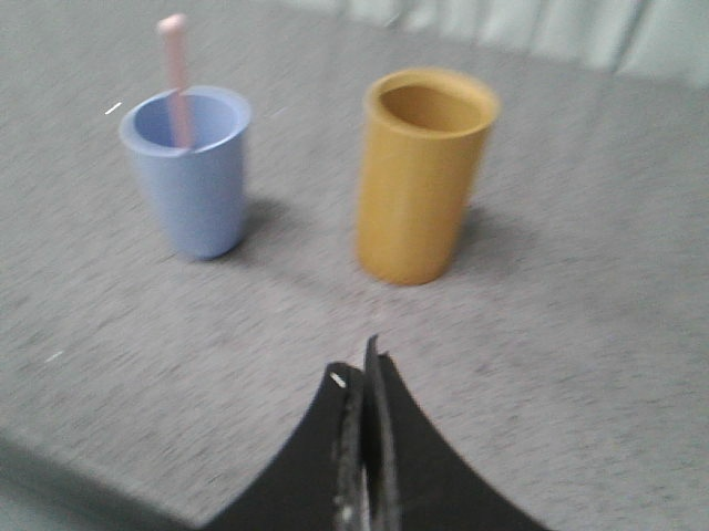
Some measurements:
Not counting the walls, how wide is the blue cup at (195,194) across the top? 73 mm
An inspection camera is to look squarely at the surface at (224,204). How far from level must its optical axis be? 7 degrees
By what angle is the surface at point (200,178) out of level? 85 degrees
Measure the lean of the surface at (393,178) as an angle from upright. 1 degree
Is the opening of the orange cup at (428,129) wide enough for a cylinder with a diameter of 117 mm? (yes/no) no
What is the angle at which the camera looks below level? 46 degrees
